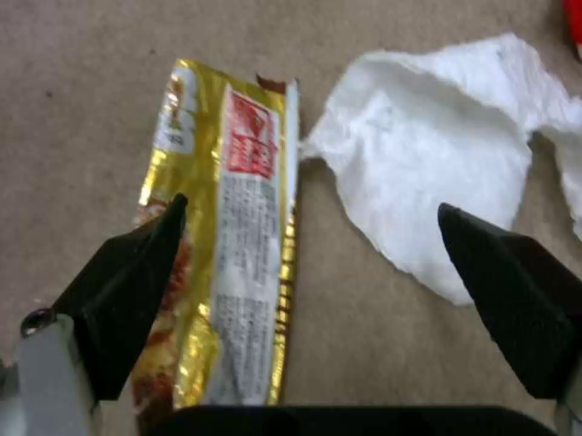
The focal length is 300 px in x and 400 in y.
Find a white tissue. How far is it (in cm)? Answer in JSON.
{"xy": [436, 157], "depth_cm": 16.2}
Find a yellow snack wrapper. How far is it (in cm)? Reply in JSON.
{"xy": [242, 241], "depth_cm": 14.5}
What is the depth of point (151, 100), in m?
0.18
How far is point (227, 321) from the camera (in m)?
0.14
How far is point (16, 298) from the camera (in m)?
0.15
